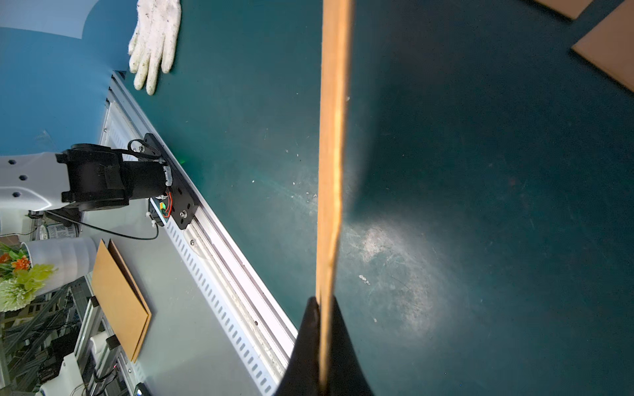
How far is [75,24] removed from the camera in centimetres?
45.4

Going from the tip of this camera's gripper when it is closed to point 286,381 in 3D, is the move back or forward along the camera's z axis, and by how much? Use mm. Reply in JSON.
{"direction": "back", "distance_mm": 37}

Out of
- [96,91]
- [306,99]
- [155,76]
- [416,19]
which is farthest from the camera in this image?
[96,91]

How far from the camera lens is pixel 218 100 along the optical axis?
358 mm

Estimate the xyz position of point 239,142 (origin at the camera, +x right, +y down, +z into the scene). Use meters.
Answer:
(-0.119, -0.061, 0.340)

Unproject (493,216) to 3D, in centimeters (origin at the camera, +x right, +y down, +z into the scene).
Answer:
(15.2, 2.6, 19.3)

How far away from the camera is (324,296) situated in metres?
0.09

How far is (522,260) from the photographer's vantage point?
0.18m

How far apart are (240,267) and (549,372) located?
355 millimetres

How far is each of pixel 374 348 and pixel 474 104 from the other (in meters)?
0.26

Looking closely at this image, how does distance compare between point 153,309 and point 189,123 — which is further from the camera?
point 153,309

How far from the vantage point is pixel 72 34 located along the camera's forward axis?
0.46 metres

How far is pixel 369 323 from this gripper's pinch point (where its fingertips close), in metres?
0.19

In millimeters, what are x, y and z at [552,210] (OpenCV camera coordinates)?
(184, 19, 174)

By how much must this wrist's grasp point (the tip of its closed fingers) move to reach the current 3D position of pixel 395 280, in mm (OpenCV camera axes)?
(82, 43, 140)

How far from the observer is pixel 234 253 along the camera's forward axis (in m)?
0.36

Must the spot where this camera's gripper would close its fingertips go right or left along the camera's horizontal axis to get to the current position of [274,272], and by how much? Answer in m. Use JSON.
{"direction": "left", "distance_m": 0.062}

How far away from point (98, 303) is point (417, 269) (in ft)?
2.77

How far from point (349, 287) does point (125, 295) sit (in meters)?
0.59

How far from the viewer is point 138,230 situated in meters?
0.51

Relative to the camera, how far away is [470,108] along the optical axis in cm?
19.7

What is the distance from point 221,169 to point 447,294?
34.2 centimetres

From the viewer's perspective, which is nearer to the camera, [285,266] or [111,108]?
[285,266]

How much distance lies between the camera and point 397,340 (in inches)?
9.37

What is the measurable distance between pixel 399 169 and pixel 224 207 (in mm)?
277

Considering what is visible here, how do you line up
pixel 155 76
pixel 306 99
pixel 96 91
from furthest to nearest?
pixel 96 91
pixel 155 76
pixel 306 99
